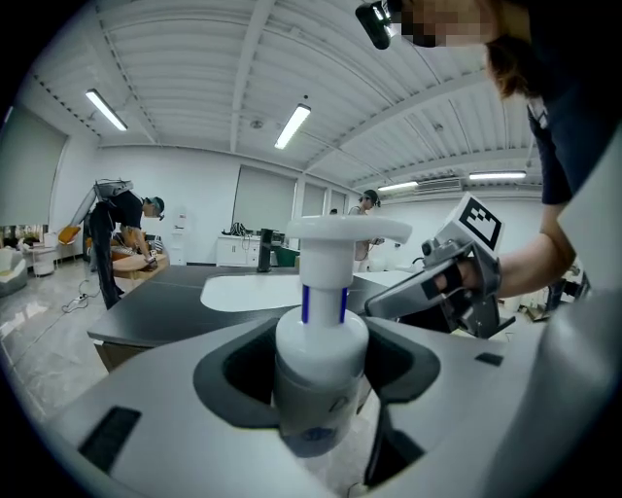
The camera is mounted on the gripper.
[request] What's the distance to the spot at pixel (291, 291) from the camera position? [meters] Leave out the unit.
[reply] 0.43
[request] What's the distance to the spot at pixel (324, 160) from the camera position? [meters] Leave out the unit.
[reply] 3.09
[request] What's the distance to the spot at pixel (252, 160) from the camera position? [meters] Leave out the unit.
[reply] 3.23
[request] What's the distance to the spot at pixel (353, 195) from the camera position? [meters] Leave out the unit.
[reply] 4.80
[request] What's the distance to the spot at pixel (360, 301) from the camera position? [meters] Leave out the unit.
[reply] 0.39
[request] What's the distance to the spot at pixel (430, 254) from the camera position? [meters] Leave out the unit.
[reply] 0.18
